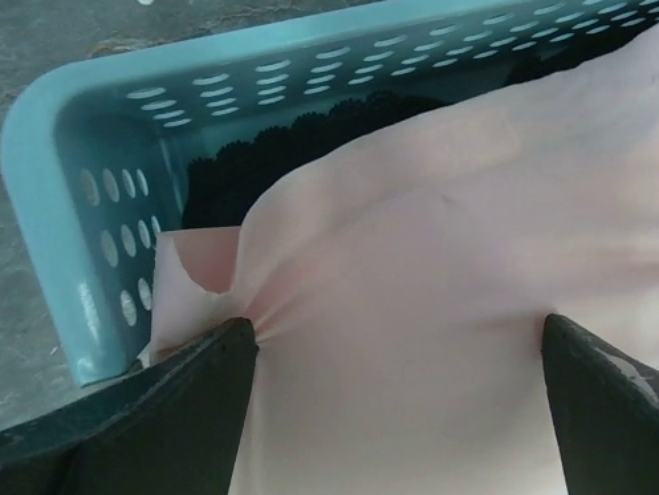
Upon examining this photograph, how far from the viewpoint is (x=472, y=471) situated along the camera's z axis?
0.144 metres

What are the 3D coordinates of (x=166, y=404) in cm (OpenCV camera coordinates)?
(-2.6, 2.6, 9.7)

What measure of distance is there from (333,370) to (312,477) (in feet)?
0.092

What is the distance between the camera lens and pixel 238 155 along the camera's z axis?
0.675 feet

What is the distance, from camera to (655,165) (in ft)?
0.480

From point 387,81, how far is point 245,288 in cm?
9.0

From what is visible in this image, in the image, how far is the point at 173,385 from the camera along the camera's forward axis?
102mm

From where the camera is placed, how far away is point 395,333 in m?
0.142

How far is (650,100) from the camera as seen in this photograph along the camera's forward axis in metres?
0.148

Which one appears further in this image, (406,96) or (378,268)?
(406,96)

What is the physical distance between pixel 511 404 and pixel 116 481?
0.098 metres

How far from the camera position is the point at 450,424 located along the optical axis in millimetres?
143

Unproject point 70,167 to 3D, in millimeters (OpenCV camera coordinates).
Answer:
(-57, -18, 135)

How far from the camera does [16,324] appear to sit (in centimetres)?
21.5

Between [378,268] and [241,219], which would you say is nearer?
[378,268]

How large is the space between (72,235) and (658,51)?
0.156 metres

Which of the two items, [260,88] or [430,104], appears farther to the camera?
[430,104]

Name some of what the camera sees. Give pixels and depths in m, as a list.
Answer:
- dark cloth [276,159]: 0.204 m
